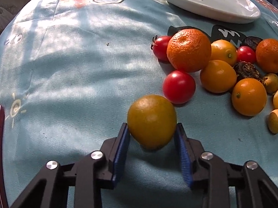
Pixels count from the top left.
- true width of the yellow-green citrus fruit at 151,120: 37 mm.
